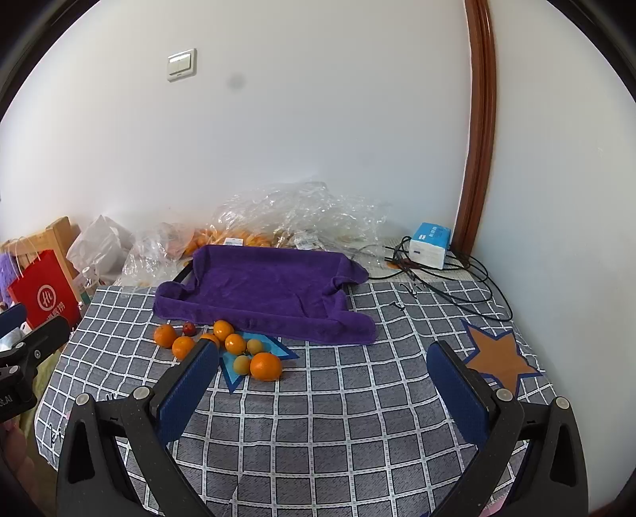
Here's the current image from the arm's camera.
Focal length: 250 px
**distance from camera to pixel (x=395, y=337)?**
36.3 cm.

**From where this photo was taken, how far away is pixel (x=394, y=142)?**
55.0 cm.

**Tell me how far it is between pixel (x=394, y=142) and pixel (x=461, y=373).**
61.2 cm.

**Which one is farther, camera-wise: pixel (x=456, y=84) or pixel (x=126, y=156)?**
Pixel (x=126, y=156).

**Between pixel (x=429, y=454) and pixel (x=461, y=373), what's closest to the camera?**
Pixel (x=461, y=373).

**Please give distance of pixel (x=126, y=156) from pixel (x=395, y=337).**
86.4 cm.

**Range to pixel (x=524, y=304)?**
41.1 cm.

